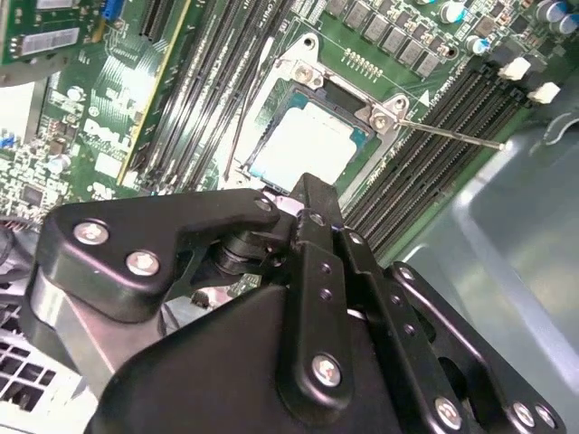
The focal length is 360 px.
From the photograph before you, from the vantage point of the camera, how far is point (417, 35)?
6.68 inches

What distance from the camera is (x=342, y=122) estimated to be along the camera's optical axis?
0.19 metres

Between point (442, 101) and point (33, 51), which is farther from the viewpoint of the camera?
point (442, 101)

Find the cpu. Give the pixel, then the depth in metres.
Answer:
(307, 139), 0.190 metres

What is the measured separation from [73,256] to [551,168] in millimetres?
196

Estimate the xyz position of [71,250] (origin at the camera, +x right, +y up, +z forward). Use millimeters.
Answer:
(-39, -6, 64)

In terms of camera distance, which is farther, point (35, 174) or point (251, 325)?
point (35, 174)

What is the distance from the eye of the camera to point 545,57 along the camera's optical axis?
17.4cm

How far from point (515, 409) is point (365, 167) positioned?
0.14 meters

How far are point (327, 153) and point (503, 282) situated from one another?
0.343 feet

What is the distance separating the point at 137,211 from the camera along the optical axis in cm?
8.4

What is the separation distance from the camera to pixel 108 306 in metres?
0.07

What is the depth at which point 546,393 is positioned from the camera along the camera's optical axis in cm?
12.4

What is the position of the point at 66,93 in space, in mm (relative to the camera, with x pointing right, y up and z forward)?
(-118, 64, 188)

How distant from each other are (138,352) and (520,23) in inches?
8.08

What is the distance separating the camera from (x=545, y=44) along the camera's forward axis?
171 mm

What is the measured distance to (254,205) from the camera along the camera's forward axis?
4.52 inches

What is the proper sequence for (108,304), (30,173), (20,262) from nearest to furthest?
(108,304)
(30,173)
(20,262)
